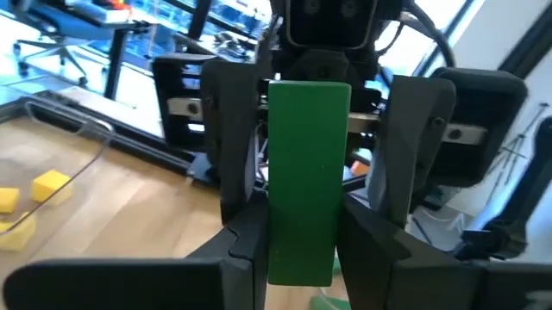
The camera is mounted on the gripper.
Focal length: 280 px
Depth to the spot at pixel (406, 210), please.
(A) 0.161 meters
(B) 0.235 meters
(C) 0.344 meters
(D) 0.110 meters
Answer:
D
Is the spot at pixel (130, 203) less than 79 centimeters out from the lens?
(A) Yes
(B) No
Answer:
A
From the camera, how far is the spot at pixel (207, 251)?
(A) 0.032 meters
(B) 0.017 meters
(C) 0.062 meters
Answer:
C
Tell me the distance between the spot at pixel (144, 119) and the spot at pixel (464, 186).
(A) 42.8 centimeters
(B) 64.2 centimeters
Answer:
B
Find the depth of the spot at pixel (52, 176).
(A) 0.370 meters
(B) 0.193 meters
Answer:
A
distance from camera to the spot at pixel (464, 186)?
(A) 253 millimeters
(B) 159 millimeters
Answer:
B
